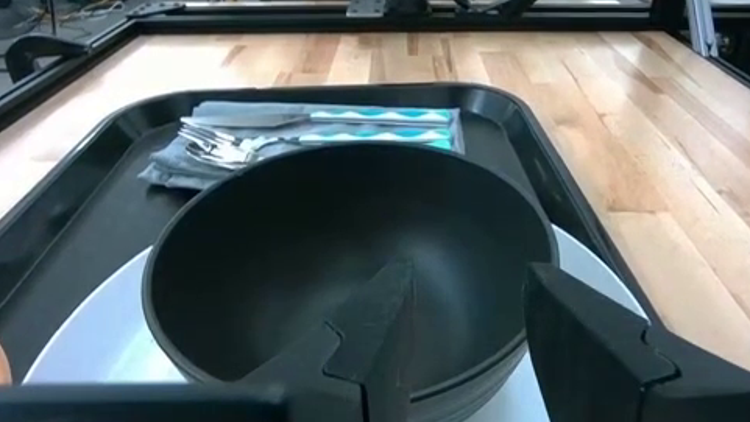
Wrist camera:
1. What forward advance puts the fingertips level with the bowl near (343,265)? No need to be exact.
14 cm.
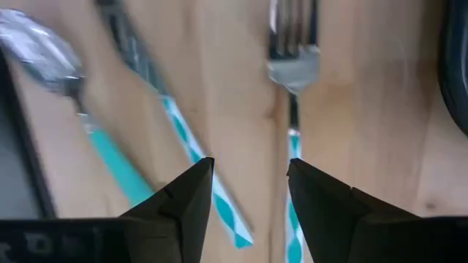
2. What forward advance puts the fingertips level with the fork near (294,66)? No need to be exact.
5 cm.
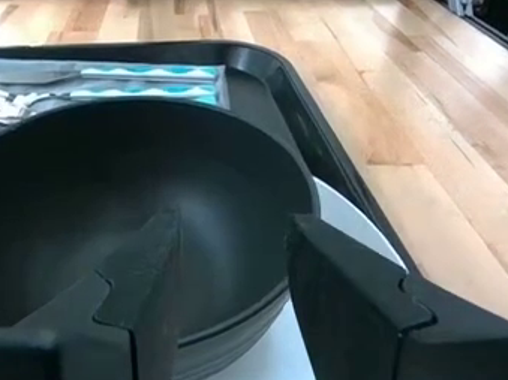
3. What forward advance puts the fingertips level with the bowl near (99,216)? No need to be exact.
13 cm.
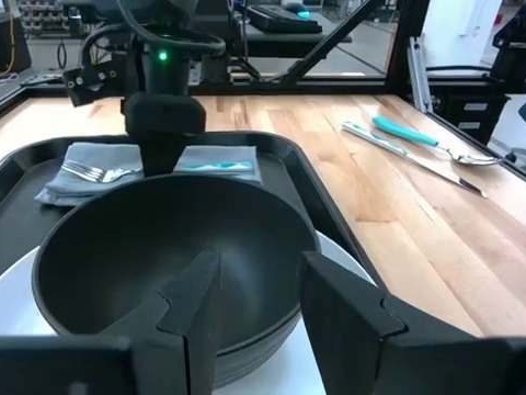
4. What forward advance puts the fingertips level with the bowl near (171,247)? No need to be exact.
14 cm.
